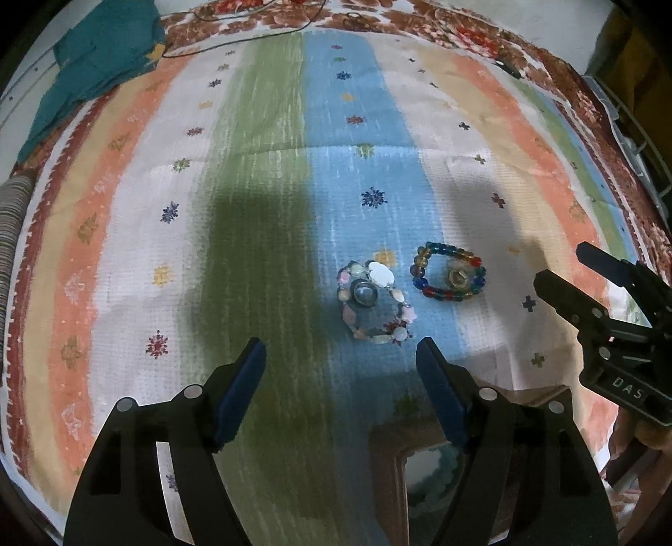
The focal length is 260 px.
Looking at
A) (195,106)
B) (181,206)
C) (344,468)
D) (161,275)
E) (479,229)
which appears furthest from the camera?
(195,106)

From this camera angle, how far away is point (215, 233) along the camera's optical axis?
193 millimetres

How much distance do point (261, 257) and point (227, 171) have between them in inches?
3.95

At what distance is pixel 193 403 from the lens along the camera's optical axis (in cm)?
6.8

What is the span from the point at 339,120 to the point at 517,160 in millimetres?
246

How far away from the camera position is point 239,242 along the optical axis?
0.635 feet

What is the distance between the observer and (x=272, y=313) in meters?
0.178

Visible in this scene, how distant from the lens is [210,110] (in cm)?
24.3

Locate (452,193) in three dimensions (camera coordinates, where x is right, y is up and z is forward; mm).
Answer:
(112, 84, 232)

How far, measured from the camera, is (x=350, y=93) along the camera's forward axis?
27.4cm

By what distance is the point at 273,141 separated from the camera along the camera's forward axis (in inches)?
9.20

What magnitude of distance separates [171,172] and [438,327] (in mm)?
292

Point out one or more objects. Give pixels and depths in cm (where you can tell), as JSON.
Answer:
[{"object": "striped bedspread", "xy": [261, 177], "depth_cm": 21.7}, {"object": "pastel bead bracelet", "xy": [374, 303]}]

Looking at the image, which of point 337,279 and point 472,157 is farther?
point 472,157

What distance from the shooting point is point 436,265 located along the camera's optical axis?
208 mm

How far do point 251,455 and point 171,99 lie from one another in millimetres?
439

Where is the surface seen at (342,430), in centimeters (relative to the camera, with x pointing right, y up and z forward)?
(0.1, -10.6, 15.7)

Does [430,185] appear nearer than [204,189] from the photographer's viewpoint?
No
